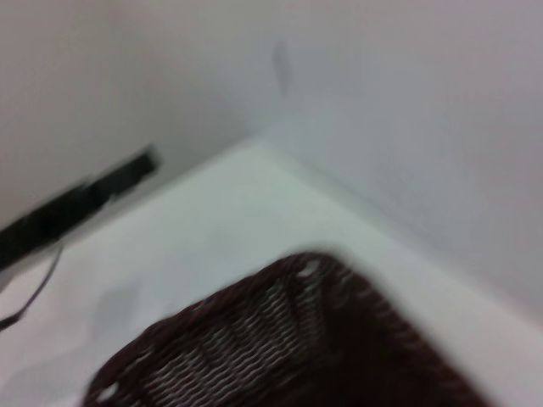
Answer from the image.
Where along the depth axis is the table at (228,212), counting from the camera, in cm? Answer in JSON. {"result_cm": 76.6}
